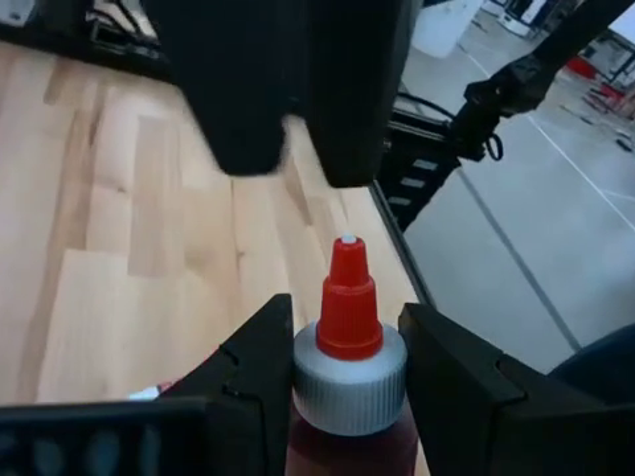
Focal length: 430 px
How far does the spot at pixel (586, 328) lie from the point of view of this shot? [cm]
229.5 centimeters.

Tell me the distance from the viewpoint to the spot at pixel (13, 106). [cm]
39.0 centimeters.

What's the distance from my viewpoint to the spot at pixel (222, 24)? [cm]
6.4 centimeters.

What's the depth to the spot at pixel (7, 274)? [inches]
11.1 inches.

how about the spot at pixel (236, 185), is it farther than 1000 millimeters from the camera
Nope.

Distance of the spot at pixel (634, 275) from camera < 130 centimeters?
Nope.

